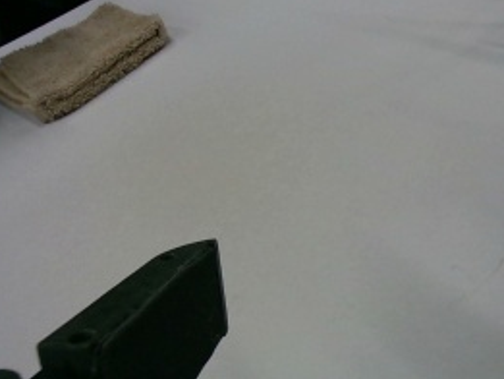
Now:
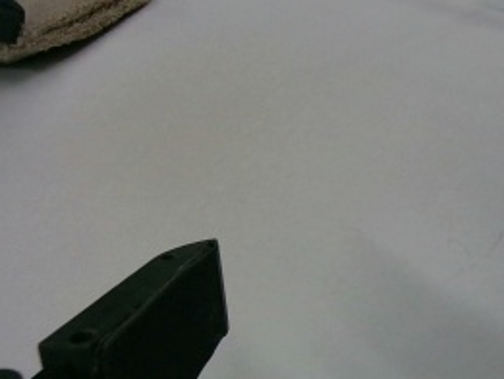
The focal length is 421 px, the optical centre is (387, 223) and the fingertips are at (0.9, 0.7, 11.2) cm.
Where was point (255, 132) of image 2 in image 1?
[268, 165]
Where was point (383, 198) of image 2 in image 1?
[389, 226]
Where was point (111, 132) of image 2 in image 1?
[131, 167]
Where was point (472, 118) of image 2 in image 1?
[473, 149]
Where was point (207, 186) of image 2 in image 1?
[221, 216]
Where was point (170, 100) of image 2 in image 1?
[186, 135]
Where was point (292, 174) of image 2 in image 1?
[302, 205]
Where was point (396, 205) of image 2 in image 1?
[402, 233]
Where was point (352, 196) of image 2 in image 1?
[359, 225]
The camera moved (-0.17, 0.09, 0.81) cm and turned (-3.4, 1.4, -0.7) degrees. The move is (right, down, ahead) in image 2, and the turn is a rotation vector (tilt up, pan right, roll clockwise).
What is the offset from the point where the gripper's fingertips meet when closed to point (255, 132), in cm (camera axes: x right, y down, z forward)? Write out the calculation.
Same point in image 1: (268, 165)
Lens distortion: small
Corrected for the turn = (268, 165) rotated by (3.4, -1.4, 0.7) degrees = (256, 137)
Parallax in y = 137 - 132 = 5 px, too small to triangulate
Depth by eye ≈ 21.2 cm
Right of the camera = (x - centre x) × depth / focal length = (255 - 387) × 21.2 / 421 = -6.6 cm
Down from the camera = (y - centre y) × depth / focal length = (132 - 223) × 21.2 / 421 = -4.6 cm
Offset = (right, down, depth) - fingertips = (-6.6, -4.6, 21.2) - (0.9, 0.7, 11.2) = (-7.5, -5.3, 10.0) cm
Is that point where the fingertips would close? no
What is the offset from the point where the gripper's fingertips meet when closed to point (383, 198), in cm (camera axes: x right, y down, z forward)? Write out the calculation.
Same point in image 1: (389, 226)
Lens distortion: small
Corrected for the turn = (389, 226) rotated by (3.4, -1.4, 0.7) degrees = (379, 201)
Parallax in x = 379 - 383 = -4 px, too small to triangulate
Depth by eye ≈ 16.9 cm
Right of the camera = (x - centre x) × depth / focal length = (383 - 387) × 16.9 / 421 = -0.2 cm
Down from the camera = (y - centre y) × depth / focal length = (198 - 223) × 16.9 / 421 = -1.0 cm
Offset = (right, down, depth) - fingertips = (-0.2, -1.0, 16.9) - (0.9, 0.7, 11.2) = (-1.1, -1.7, 5.7) cm
Is that point where the fingertips would close? no
